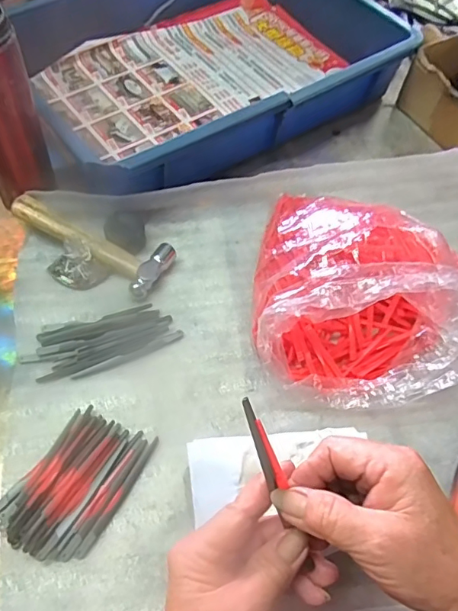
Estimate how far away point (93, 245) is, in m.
0.469
